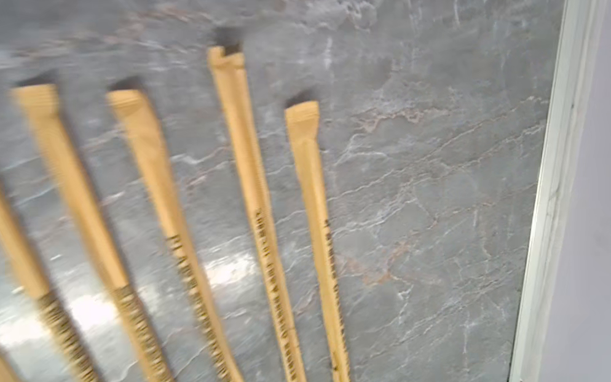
Operator: How far into the scene is the spot at pixel (287, 34), counting from the camera?
Robot: 6.9 in
Operator: How far into the scene is the spot at pixel (275, 171), counting from the camera?
Robot: 7.6 in
Operator: How far into the scene is the spot at pixel (224, 69), counting from the camera?
Robot: 6.5 in
Operator: How far into the scene is the spot at pixel (127, 23), counting from the camera?
Robot: 6.0 in
Operator: How far into the scene is the spot at pixel (207, 158), counting from the camera?
Robot: 7.0 in
Operator: How far into the scene is the spot at pixel (480, 355), counting from the camera?
Robot: 11.1 in
Operator: how far away is the spot at pixel (24, 341) from the camera in this shot
Robot: 6.9 in
